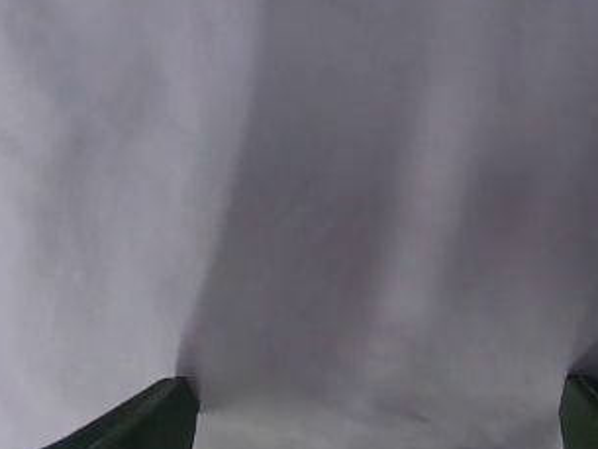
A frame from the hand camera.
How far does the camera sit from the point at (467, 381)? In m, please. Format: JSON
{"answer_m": 0.147}
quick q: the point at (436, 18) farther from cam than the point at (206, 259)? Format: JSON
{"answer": false}
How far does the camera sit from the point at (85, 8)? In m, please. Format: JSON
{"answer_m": 0.139}
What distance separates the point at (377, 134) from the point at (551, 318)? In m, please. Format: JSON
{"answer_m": 0.047}
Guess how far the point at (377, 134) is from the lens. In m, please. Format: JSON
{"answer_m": 0.133}
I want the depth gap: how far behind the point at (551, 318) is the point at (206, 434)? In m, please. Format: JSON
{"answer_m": 0.028}
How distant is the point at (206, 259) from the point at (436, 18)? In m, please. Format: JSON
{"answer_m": 0.062}
